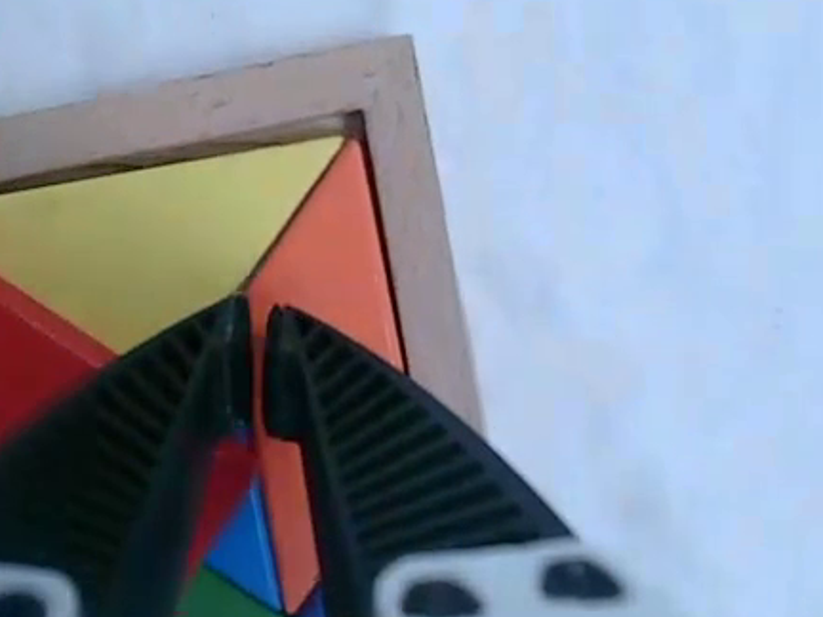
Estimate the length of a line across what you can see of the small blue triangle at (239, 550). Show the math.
Actual size ≈ 1.0 cm
Edge pixels: (207, 556), (271, 545)
Apparent size = sqrt((271 - 207)^2 + (556 - 545)^2) = 65 px
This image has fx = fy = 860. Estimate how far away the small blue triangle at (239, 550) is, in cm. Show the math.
Distance = focal length * actual size / apparent size = 860 * 1.0 / 65 = 13.2 cm
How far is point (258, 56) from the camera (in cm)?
13.8
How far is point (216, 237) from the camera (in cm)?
13.2
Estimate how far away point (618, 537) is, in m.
0.141
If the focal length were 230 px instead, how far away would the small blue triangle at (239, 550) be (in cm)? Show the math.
Distance = focal length * actual size / apparent size = 230 * 1.0 / 65 = 3.5 cm
